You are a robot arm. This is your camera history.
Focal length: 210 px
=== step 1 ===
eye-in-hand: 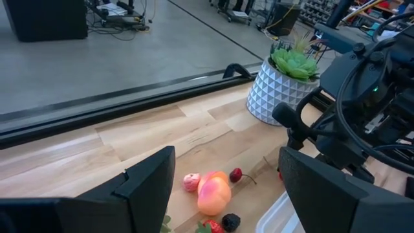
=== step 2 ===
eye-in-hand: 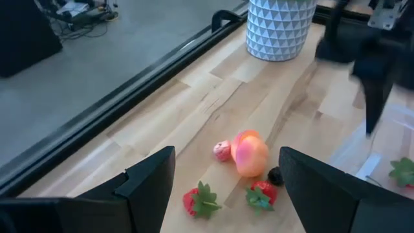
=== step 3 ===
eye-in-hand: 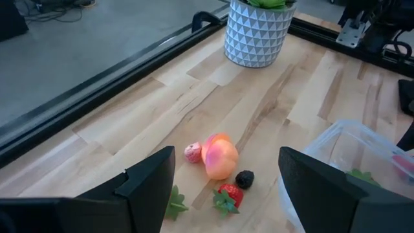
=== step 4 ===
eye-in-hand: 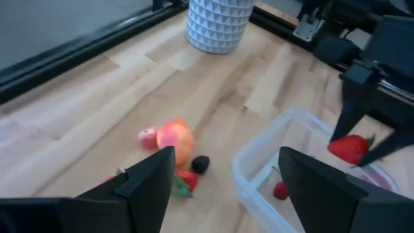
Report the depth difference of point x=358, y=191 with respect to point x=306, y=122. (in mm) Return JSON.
{"result_mm": -271}

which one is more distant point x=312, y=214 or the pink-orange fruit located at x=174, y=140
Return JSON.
{"result": "pink-orange fruit located at x=174, y=140"}

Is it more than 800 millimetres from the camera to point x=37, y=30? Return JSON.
{"result": true}

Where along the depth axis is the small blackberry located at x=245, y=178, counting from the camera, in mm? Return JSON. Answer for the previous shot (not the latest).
{"result_mm": 290}

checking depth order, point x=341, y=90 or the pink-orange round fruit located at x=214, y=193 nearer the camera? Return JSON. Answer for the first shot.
{"result": "point x=341, y=90"}

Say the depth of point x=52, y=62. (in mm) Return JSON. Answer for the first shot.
{"result_mm": 1983}

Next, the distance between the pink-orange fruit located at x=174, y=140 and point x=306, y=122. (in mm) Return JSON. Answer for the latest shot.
{"result_mm": 208}

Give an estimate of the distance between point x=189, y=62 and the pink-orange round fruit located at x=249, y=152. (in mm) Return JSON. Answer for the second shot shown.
{"result_mm": 291}

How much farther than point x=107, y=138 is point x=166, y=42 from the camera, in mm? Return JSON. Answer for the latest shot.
{"result_mm": 185}

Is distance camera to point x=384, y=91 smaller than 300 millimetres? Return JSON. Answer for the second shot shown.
{"result": true}

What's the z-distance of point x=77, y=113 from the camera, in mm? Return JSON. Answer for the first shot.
{"result_mm": 374}

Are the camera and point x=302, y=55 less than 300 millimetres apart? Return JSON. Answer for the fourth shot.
{"result": false}

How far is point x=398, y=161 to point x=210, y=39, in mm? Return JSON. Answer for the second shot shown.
{"result_mm": 452}

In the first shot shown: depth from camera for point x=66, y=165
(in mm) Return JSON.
{"result_mm": 314}

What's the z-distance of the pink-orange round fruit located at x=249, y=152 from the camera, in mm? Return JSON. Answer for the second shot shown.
{"result_mm": 278}

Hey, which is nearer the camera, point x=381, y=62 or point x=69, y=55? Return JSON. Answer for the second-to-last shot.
{"result": "point x=381, y=62"}

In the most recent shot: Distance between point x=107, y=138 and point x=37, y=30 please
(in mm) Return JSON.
{"result_mm": 2059}

